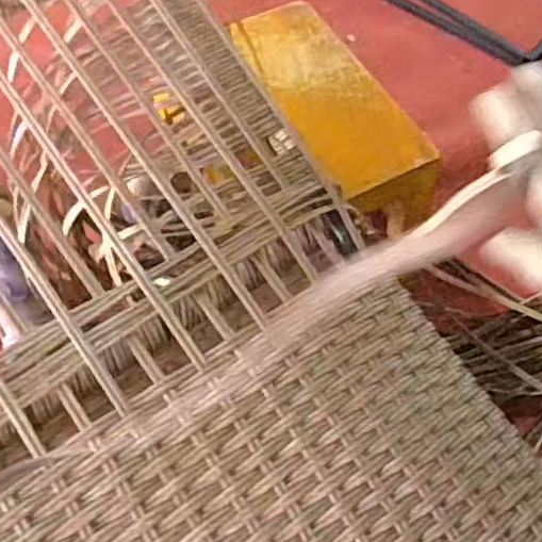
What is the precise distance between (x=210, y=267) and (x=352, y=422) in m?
0.15

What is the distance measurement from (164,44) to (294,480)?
1.140ft

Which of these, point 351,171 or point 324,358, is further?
point 351,171

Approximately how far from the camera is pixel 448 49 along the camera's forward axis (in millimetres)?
1111

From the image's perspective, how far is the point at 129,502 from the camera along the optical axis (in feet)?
1.49

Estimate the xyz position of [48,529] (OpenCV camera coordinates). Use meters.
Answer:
(-0.131, 0.155, 0.450)

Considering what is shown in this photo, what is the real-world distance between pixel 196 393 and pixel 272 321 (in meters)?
0.07

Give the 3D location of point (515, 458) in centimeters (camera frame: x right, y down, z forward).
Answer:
(17.3, 13.2, 48.0)

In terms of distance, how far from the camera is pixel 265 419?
47.5 centimetres

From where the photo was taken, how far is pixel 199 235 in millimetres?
510

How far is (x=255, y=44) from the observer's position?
760mm

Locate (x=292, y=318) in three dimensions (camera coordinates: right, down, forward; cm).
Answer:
(1.7, 3.4, 50.2)

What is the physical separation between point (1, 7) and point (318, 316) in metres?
0.34

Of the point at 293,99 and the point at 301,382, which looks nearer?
the point at 301,382

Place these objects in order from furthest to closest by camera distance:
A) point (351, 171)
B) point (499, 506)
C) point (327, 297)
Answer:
point (351, 171), point (327, 297), point (499, 506)

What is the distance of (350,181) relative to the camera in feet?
2.19

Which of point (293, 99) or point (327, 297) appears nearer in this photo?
point (327, 297)

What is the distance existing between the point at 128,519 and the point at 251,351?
128 mm

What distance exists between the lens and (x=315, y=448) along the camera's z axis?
470mm

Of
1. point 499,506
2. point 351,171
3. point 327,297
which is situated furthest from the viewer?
point 351,171

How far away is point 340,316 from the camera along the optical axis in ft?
1.67

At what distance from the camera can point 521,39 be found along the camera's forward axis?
3.911ft

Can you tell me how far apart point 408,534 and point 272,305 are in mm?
179
